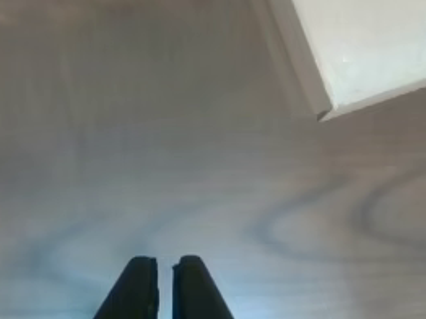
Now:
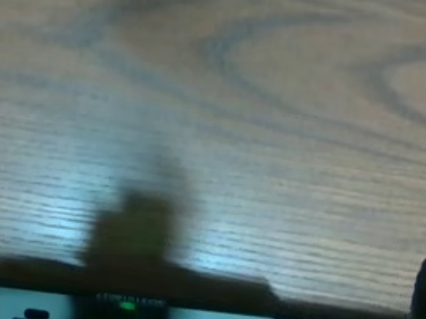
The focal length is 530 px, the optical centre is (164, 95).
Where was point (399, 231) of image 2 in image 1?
out of view
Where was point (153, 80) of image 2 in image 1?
[97, 285]
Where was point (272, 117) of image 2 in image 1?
hidden
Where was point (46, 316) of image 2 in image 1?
out of view
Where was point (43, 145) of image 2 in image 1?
out of view
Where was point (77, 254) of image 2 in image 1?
out of view
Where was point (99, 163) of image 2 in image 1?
out of view
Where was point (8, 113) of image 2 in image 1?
out of view
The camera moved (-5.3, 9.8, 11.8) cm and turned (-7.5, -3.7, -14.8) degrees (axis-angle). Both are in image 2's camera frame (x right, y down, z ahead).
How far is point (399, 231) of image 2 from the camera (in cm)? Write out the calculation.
Match in image 1: out of view, so can't triangulate
Depth by eye: about 36.4 cm
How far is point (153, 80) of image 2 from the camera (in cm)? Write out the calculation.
Match in image 1: (97, 285)
Lens distortion: small
With the camera's turn undone = (97, 285) rotated by (7.5, 3.7, 14.8) degrees = (97, 191)
Parallax in y = 191 - 80 = 111 px
Pixels from centre = 191 - 95 = 96 px
Depth = (focal length * move down - pixels from centre * move ahead) / parallax = (530 * 9.8 - 96 * 11.8) / 111 = (5194 - 1132.8) / 111 = 4061.2 / 111 = 36.6 cm
